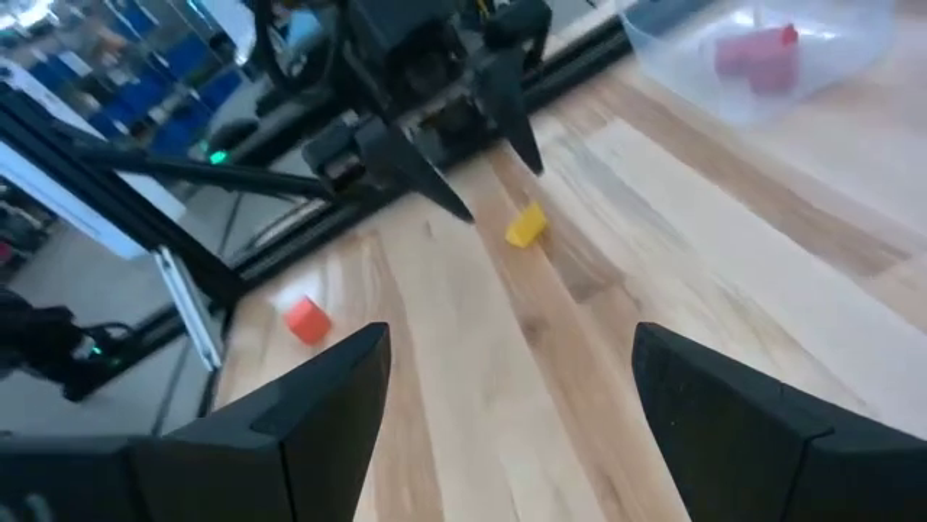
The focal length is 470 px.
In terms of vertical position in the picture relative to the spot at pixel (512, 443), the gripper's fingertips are further up.
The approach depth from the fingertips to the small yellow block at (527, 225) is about 28.4 cm.
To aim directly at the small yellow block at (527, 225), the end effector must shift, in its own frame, down.
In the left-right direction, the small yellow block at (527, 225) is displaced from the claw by 3.8 cm right.
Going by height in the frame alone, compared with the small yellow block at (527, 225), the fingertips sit lower.
